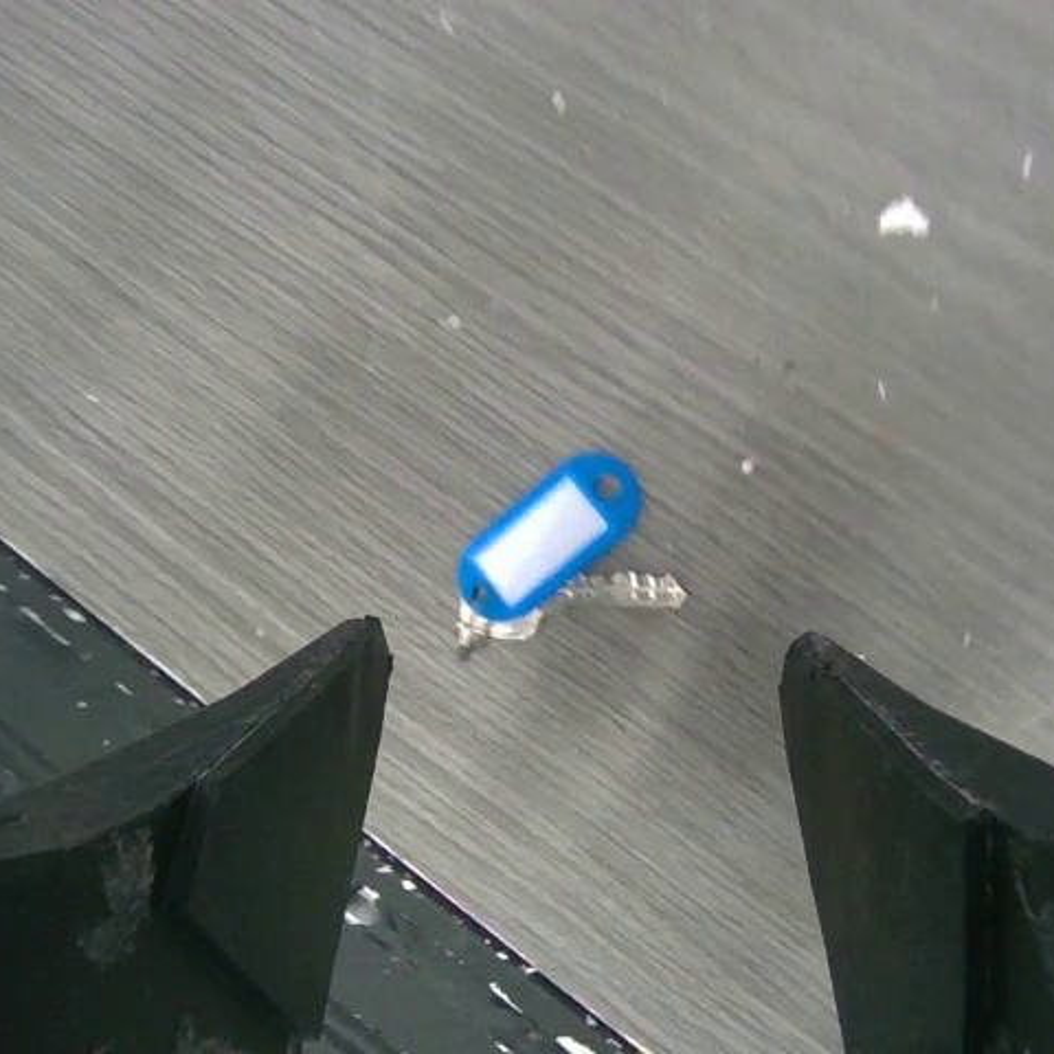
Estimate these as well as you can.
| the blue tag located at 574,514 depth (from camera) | 22 centimetres. |
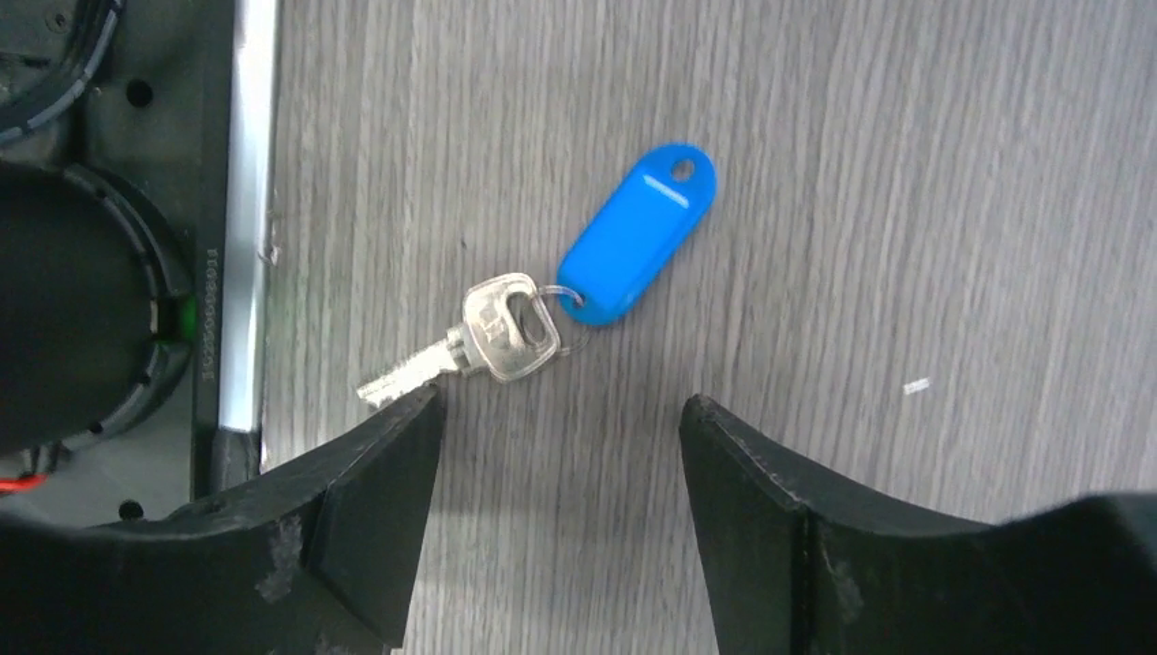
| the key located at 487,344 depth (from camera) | 15 centimetres. |
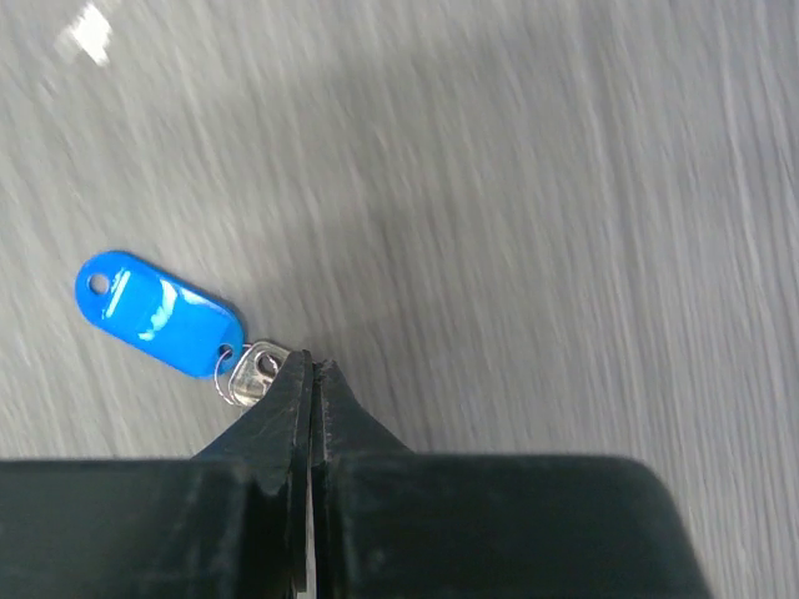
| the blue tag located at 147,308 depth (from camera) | 15 centimetres. |
